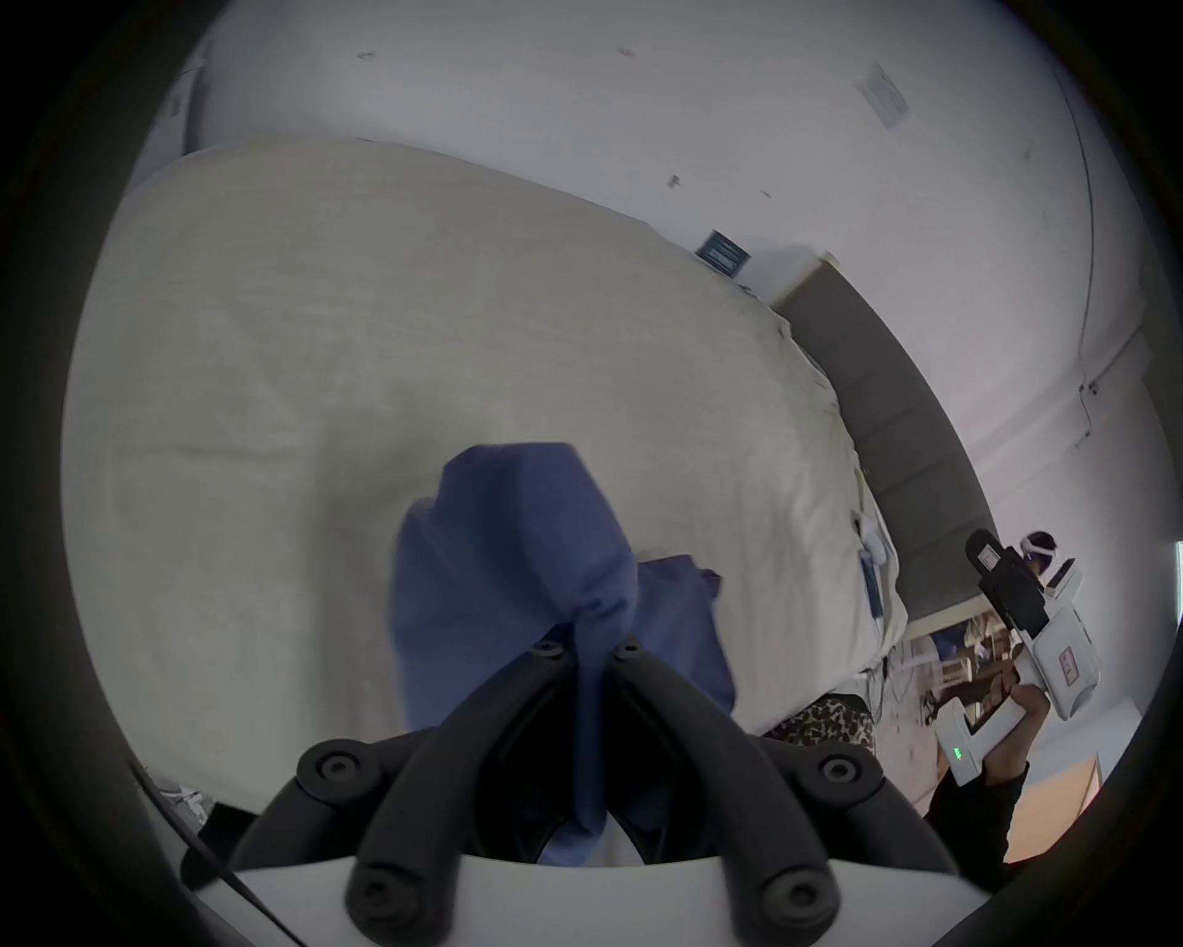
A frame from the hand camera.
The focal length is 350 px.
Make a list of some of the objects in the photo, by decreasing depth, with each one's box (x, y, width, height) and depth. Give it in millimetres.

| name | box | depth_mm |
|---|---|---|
| dark blue box | [696, 231, 54, 46] | 1012 |
| leopard print fabric | [763, 694, 112, 59] | 361 |

